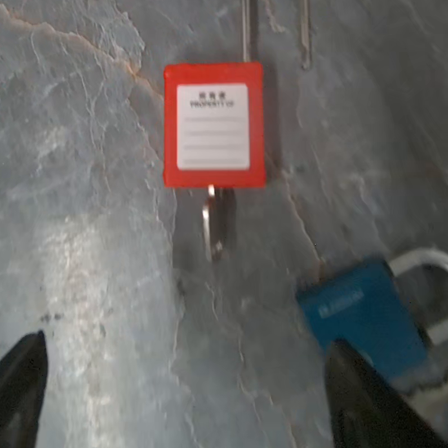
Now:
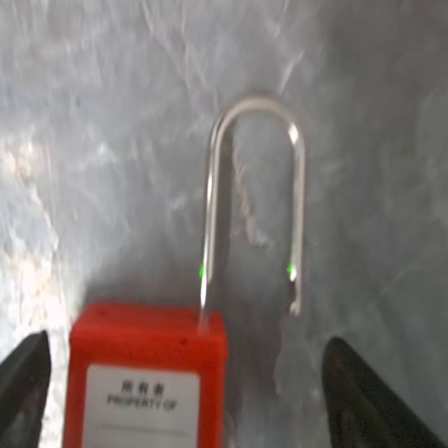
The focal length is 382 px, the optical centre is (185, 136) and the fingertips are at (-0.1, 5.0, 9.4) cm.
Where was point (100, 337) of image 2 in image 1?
[181, 69]
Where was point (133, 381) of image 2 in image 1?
[206, 92]
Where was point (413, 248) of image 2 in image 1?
[386, 23]
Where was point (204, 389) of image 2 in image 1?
[251, 92]
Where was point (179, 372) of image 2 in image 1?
[234, 84]
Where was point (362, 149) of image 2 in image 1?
out of view
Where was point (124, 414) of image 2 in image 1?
[202, 111]
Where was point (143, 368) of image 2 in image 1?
[211, 84]
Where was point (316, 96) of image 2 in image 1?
out of view
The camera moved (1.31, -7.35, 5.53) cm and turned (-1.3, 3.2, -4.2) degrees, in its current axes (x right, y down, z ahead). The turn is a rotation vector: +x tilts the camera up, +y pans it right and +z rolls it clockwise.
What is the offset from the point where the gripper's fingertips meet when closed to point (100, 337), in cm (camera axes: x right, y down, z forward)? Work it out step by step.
Same point in image 1: (181, 69)
Lens distortion: small
Without the rotation = (181, 69) rotated by (1.3, -3.2, 4.2) degrees = (165, 59)
Parallax in y = 59 - 337 = -278 px
Pixels from centre = 59 - 136 = -77 px
Depth = (focal length * move down - pixels from centre * move ahead) / parallax = (382 * (-7.35) - (-77) * 5.53) / (-278) = (-2807.7 - (-425.81)) / (-278) = -2381.89 / (-278) = 8.6 cm
Right of the camera ~ -1.9 cm
Down from the camera ~ 4.2 cm
From the fingertips = (right, down, depth) - fingertips = (-1.9, 4.2, 8.6) - (-0.1, 5.0, 9.4) = (-1.8, -0.8, -0.8) cm
Between the fingers? maybe
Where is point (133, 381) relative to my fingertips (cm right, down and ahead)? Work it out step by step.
Same point in image 1: (206, 92)
Lens distortion: small
Without the rotation = (206, 92) rotated by (1.3, -3.2, 4.2) degrees = (188, 84)
Parallax in y = 84 - 381 = -297 px
Pixels from centre = 84 - 136 = -52 px
Depth = (focal length * move down - pixels from centre * move ahead) / parallax = (382 * (-7.35) - (-52) * 5.53) / (-297) = (-2807.7 - (-287.56)) / (-297) = -2520.14 / (-297) = 8.5 cm
Right of the camera ~ -1.1 cm
Down from the camera ~ 5.1 cm
From the fingertips = (right, down, depth) - fingertips = (-1.1, 5.1, 8.5) - (-0.1, 5.0, 9.4) = (-1.0, 0.1, -0.9) cm
Between the fingers? yes
